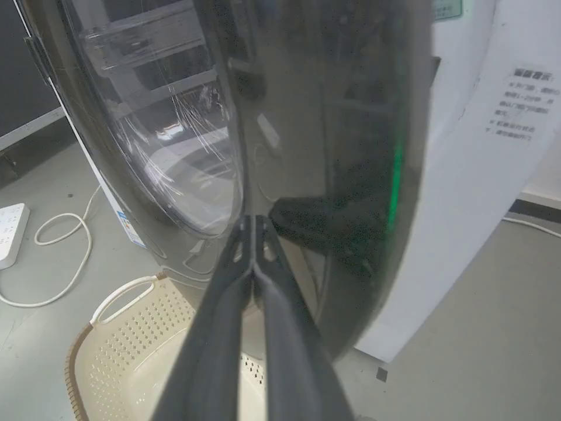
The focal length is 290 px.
Q1. Figure out the depth difference between the spot at pixel <72, 186> and the closer spot at pixel <470, 231>
Report lengths in inches.
A1. approximately 24.6 in

Q2. How far does the spot at pixel <1, 366> lie from the point of view of this shot, in inches?
A2. approximately 18.9 in

Q3. how far away is the spot at pixel <68, 385> from the camera in this shot
Report lengths in inches.
A3. approximately 13.4 in

Q4. Is the spot at pixel <134, 394> nearer to the camera than the spot at pixel <84, 176>, or the other way round?
A4. the spot at pixel <134, 394>

